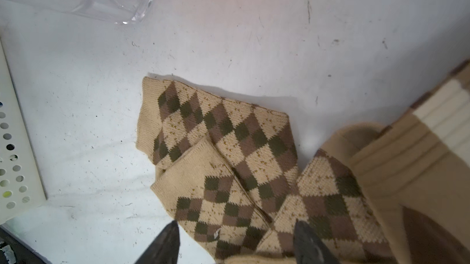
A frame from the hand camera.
**Which side of the brown-and-tan argyle sock @ (203, 197) is the white basket @ (4, 190) on in the image, left or right?
[A] left [B] right**
A

**to bring the white basket @ (4, 190) to the brown-and-tan argyle sock @ (203, 197), closer to camera or farther from camera?
[A] closer [B] farther**
A

